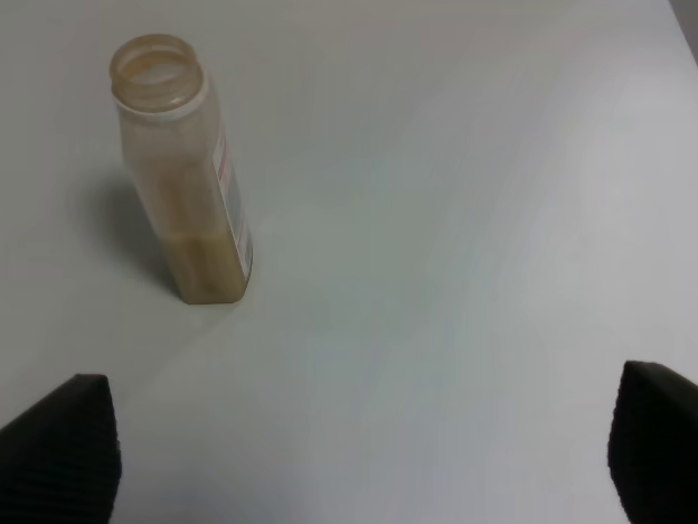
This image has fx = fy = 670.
lens-to-pixel column 252, row 514 distance (cm): 33.0
lens-to-pixel column 113, row 50 distance (cm): 54.9
lens-to-pixel column 10, row 326 distance (cm): 39.5
lens-to-pixel column 629, row 282 distance (cm): 41.6
lens-to-pixel column 157, row 259 distance (cm): 42.4
lens-to-pixel column 222, row 430 distance (cm): 35.6
pixel column 22, row 231 distance to camera (cm): 43.7
distance pixel column 113, row 50 to pixel column 222, row 430 (cm): 34.5
